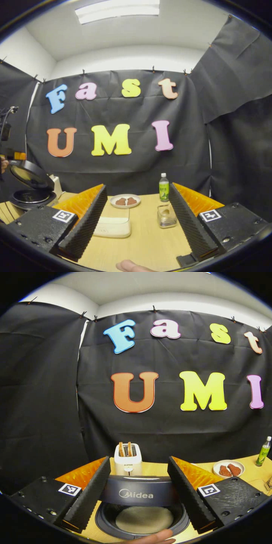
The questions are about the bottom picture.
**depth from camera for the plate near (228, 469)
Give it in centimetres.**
Its depth is about 42.9 cm.

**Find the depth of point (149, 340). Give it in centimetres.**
Depth: 73.4 cm.

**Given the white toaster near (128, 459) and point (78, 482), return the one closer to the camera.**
The nearer one is point (78, 482).

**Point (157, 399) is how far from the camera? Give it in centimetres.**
Depth: 73.1 cm.

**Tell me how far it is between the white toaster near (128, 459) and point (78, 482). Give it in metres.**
Looks like 0.429 m.

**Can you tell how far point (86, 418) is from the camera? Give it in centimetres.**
It's about 83.6 cm away.

